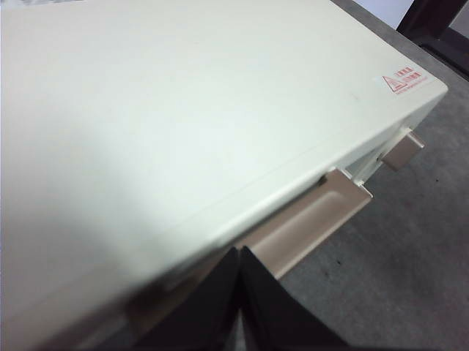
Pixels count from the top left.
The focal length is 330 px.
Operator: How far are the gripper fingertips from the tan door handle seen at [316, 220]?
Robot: 60 mm
